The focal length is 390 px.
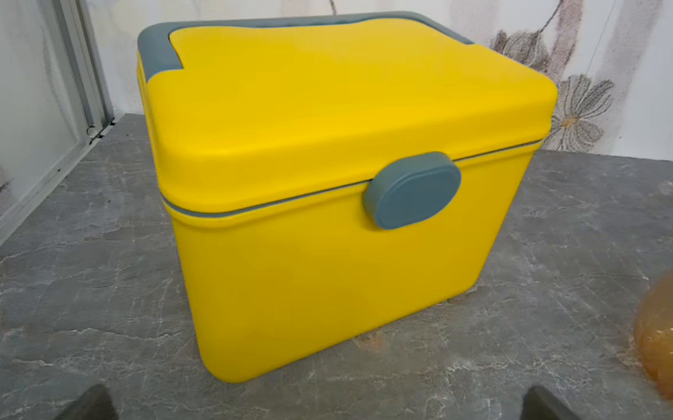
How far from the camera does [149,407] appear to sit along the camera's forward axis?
0.672 feet

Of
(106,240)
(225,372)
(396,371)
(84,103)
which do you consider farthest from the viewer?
(84,103)

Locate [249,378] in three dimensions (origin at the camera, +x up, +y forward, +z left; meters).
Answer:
(-0.086, 0.219, 0.048)

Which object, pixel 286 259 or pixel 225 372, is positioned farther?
pixel 225 372

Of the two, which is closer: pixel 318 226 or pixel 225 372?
pixel 318 226

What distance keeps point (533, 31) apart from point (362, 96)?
14.48 inches

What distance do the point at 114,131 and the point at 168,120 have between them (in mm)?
316

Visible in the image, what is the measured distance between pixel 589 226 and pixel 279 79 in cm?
32.8

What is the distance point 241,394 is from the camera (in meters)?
0.216

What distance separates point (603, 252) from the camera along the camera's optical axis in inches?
13.35

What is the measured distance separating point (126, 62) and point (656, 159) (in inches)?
24.69

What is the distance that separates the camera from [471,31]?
42.7 cm

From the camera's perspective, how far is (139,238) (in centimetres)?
29.0

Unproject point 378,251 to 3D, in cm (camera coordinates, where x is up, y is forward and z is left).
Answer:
(-1.9, 20.0, -2.1)

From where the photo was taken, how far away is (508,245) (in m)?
0.330

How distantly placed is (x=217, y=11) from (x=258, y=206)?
341 mm

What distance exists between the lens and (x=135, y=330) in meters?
0.235

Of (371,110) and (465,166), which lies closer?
(371,110)

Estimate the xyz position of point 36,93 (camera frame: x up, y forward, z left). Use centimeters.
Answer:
(11.2, 38.3, 30.6)

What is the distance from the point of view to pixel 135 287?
25.8 cm

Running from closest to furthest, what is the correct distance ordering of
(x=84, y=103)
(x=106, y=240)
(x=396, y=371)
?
(x=396, y=371), (x=106, y=240), (x=84, y=103)

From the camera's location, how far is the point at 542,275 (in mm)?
311

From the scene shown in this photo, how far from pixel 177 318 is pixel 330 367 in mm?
99
